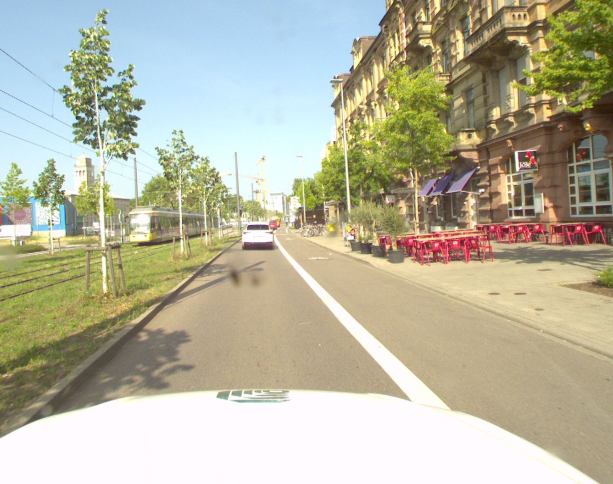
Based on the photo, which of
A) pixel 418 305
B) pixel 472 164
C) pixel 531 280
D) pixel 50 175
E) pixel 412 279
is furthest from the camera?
pixel 50 175

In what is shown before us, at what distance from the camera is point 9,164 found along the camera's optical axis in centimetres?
3645

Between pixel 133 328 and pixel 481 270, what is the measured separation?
9143 millimetres

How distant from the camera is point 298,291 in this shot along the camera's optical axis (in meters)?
10.0

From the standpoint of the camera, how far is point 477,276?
1111 centimetres

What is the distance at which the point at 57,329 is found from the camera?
20.3 ft

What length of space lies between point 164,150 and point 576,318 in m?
15.7

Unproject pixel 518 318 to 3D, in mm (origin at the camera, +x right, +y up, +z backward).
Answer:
(3032, -1082, -7065)

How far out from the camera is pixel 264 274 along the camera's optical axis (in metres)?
13.2

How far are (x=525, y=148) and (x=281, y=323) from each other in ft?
55.1

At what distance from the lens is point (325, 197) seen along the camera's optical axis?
36240 mm

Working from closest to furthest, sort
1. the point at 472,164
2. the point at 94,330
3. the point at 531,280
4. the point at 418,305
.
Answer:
the point at 94,330 → the point at 418,305 → the point at 531,280 → the point at 472,164

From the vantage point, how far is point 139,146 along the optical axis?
28.2 ft

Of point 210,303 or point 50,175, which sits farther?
point 50,175

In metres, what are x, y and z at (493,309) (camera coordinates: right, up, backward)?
(2.93, -1.06, -7.73)

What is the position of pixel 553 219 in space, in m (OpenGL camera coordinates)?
(9.28, 0.89, -18.57)

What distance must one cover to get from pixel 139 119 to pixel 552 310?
26.2 ft

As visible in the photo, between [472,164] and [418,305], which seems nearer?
[418,305]

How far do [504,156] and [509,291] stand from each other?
45.6 feet

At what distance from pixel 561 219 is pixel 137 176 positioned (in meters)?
44.3

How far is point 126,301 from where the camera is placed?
8209 millimetres

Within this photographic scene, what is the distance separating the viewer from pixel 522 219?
67.2ft

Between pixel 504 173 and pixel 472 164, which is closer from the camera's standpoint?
pixel 504 173
